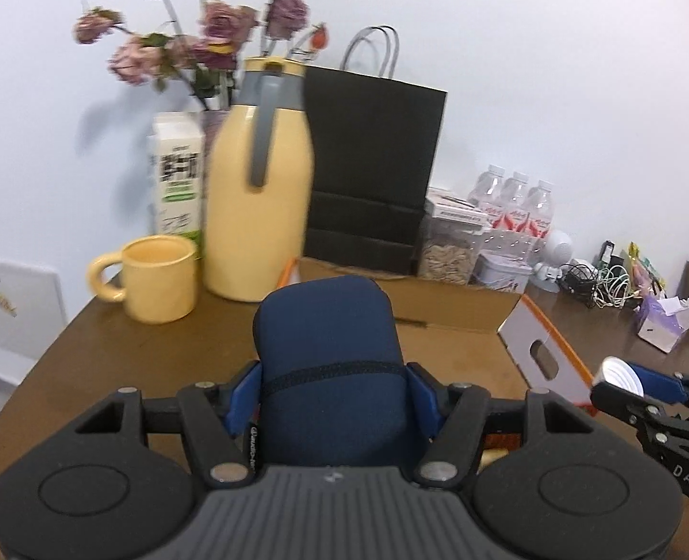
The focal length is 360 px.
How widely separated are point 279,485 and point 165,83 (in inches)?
21.16

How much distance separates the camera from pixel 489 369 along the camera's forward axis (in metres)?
0.412

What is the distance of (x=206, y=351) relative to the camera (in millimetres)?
358

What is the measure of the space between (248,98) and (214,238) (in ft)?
0.598

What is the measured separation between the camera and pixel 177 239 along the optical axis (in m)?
0.421

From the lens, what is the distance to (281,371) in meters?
0.137

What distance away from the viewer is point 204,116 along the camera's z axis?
0.485m

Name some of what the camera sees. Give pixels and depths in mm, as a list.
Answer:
- brown wooden table (98, 353): 310 mm
- grey handle (263, 140): 346 mm
- pale yellow ceramic mug (158, 279): 359 mm
- black paper bag (373, 171): 547 mm

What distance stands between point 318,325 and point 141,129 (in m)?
0.661

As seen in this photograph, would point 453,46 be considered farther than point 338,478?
Yes

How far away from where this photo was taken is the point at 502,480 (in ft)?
0.176

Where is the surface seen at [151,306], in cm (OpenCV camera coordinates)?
(-22.3, 3.0, 37.0)

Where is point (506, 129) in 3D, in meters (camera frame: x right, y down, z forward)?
(0.329, -0.304, 0.625)

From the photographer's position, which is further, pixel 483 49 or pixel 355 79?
pixel 483 49

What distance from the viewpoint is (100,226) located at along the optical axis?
25.84 inches

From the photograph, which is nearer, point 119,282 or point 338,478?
point 338,478

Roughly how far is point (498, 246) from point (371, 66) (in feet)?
1.400

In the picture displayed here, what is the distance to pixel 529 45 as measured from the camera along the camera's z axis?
0.543 meters
